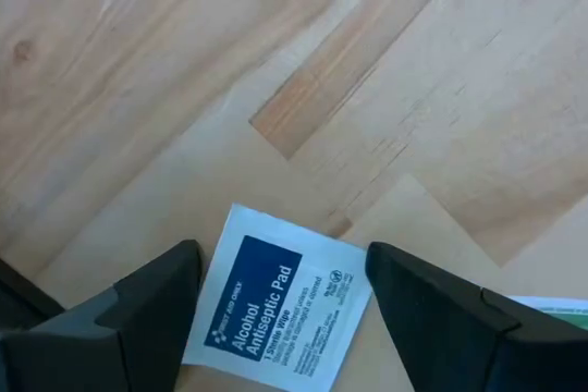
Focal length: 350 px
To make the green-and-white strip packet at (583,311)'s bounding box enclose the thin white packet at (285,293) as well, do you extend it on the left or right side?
left
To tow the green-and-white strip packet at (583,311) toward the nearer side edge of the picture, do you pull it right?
yes
